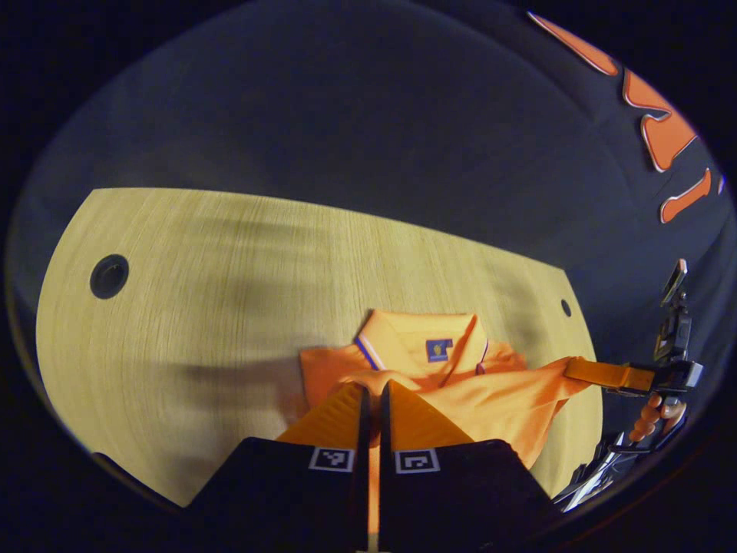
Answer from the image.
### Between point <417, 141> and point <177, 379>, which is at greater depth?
Point <417, 141>

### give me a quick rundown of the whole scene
An orange collared shirt lies on a light wood-grain table with a dark surround behind it. Two dark gripper jaws with orange tips and square markers come in from the bottom, and another hand-held gripper on the right is at the fabric. Some orange shapes show on the dark background at the upper right.

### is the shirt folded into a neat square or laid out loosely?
laid out loosely

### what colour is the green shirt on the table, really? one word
Orange

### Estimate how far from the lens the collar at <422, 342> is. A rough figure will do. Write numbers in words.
Eleven inches

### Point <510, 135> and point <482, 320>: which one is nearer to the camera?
Point <510, 135>

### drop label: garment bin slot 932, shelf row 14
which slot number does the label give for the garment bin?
The label gives slot 932 for the garment bin.

